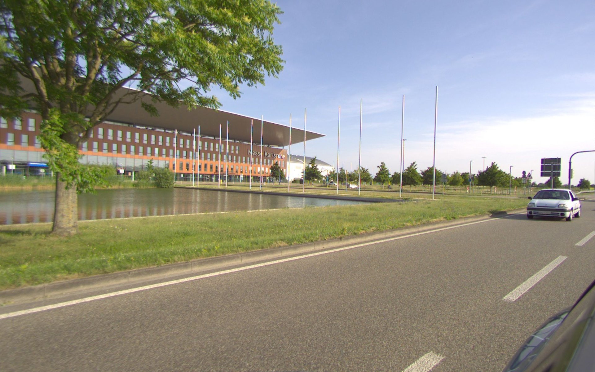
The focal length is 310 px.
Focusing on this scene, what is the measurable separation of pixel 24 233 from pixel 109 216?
403 cm

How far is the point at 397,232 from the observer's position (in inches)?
379

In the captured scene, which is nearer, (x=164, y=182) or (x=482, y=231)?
(x=482, y=231)

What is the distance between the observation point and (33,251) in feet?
23.9

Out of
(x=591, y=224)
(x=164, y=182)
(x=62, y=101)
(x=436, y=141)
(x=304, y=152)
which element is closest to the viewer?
(x=62, y=101)

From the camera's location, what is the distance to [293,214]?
49.7 ft

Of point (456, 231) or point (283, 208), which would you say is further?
point (283, 208)

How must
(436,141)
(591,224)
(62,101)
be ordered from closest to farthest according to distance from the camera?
(62,101) → (591,224) → (436,141)

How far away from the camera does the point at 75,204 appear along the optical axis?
903 centimetres

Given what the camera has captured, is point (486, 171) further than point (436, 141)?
Yes

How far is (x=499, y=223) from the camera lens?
12.0 m

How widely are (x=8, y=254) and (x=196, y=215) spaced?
7.56m

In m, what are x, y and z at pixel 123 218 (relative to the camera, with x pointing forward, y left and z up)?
(13.71, 7.60, -1.53)

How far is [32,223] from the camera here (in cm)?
1166

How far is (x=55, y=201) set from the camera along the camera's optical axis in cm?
863

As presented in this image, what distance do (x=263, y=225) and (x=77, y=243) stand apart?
20.1 feet

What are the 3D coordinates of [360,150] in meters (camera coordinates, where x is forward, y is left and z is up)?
(38.94, -8.44, 3.88)

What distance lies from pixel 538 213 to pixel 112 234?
17573mm

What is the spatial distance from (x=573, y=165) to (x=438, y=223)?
36692 mm

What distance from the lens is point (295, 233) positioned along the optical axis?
10.9m

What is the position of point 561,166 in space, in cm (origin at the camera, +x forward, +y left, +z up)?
(3708, -3235, 183)

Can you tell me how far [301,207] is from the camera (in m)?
19.6

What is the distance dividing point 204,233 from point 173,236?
39.3 inches
